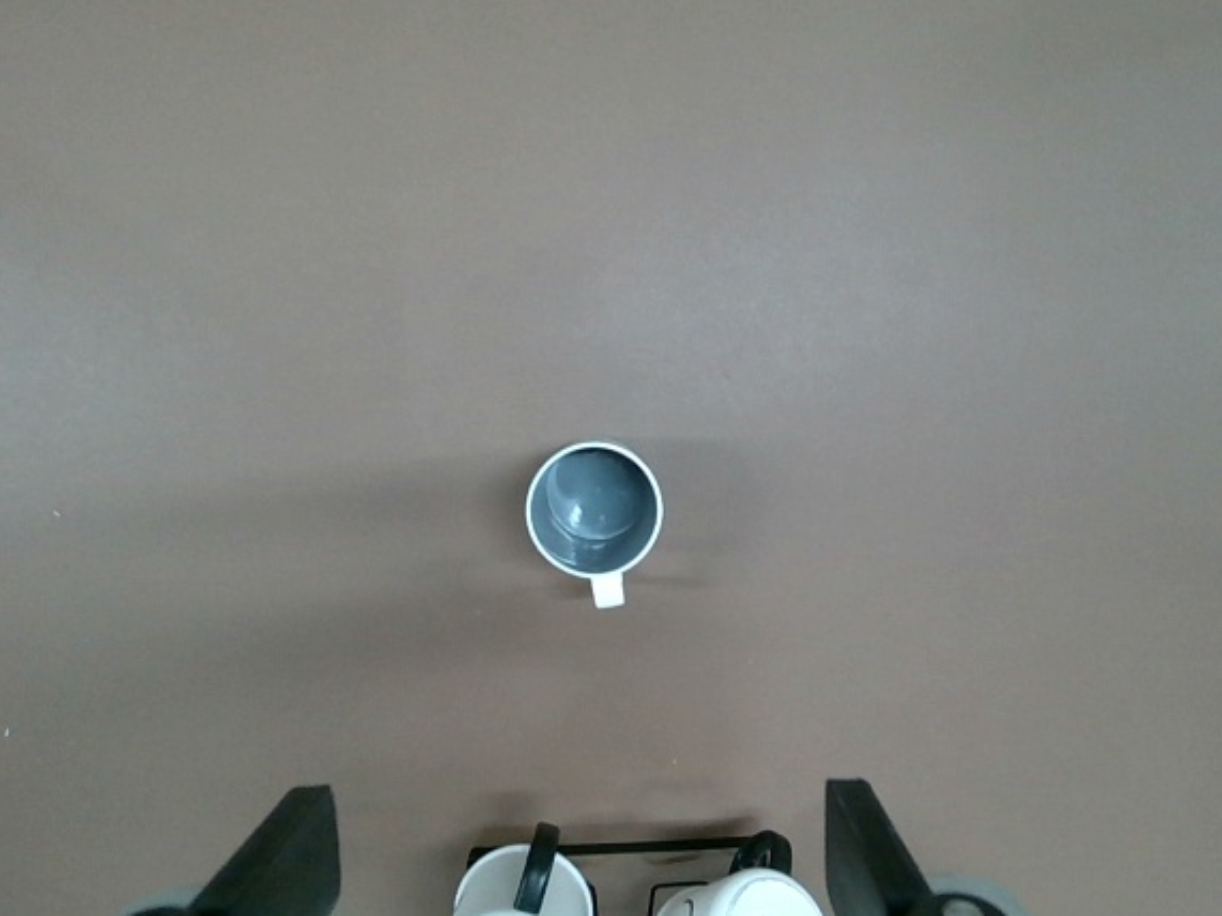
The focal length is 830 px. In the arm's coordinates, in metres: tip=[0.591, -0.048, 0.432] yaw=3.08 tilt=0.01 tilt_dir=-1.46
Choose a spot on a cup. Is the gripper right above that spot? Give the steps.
Cup: pixel (596, 504)
Going straight down, the gripper lands at: (616, 511)
Gap right in the image ≈ -0.014 m
Gap up in the image ≈ 0.005 m
Image right, in the arm's axes = (cos(yaw), sin(yaw)) = (cos(3.08), sin(3.08)) = (-0.998, 0.062)
Image up, in the arm's axes = (-sin(yaw), cos(yaw)) = (-0.062, -0.998)
Move = gap right × image right + gap up × image up = -0.014 × (-0.998, 0.062) + 0.005 × (-0.062, -0.998) = (0.014, -0.006) m
Target = tip + move = (0.591, -0.048) + (0.014, -0.006) = (0.605, -0.054) m
Length of the move = √(0.014² + (-0.006)²) = 0.015 m
Lined up (within 0.02 m)? 0.015 < 0.02, so yes
